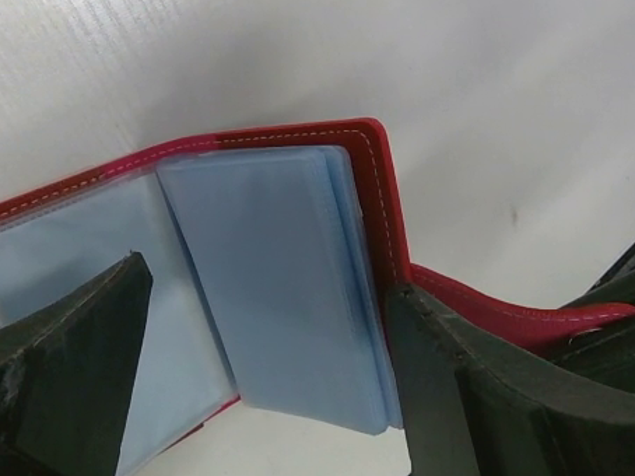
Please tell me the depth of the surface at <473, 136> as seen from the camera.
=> The surface at <473, 136> sits about 26.0 centimeters away.
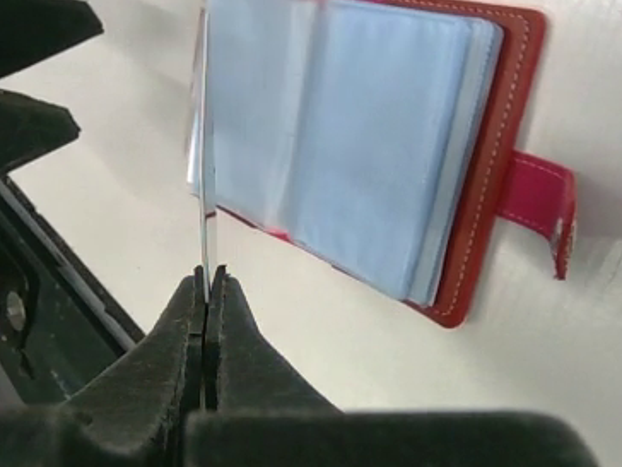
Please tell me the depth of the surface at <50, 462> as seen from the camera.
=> The surface at <50, 462> sits about 3.6 centimeters away.
